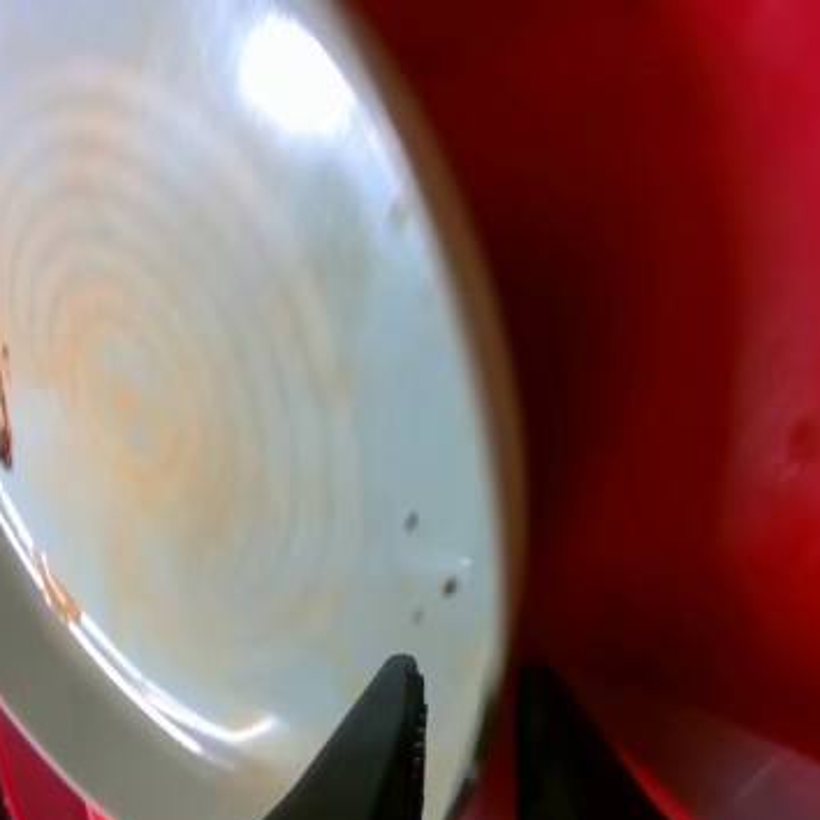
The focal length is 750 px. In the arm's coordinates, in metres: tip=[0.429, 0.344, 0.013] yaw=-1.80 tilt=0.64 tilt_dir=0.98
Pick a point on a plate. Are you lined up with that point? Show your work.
Plate: at (137, 276)
Going straight down, the gripper lands at: (498, 664)
Error right in the image ≈ -0.076 m
Error up in the image ≈ 0.049 m
Image right, in the arm's axes = (cos(yaw), sin(yaw)) = (cos(-1.80), sin(-1.80)) = (-0.227, -0.974)
Image up, in the arm's axes = (-sin(yaw), cos(yaw)) = (0.974, -0.227)
Move = error right · image right + error up · image up = -0.076 · (-0.227, -0.974) + 0.049 · (0.974, -0.227) = (0.065, 0.063) m
Target = tip + move = (0.429, 0.344) + (0.065, 0.063) = (0.494, 0.407) m
Length of the move = √(0.065² + 0.063²) = 0.091 m
Lined up (within 0.02 m)? 0.091 ≥ 0.02, so no
